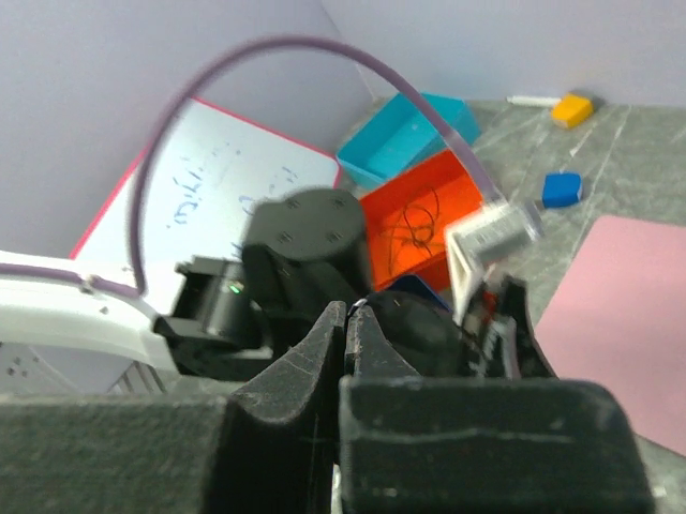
depth separation the point at [280, 261] to the point at [107, 347] (cm): 7.2
est. distance the point at [676, 232] to the point at [135, 382] (cm): 85.1
Euclidean the point at [623, 312]–the point at [248, 84] (cm): 72.4
true distance the point at [107, 347] to the point at [297, 255] (cm): 16.8
the point at [248, 84] or the point at [297, 255] farther away: point at [248, 84]
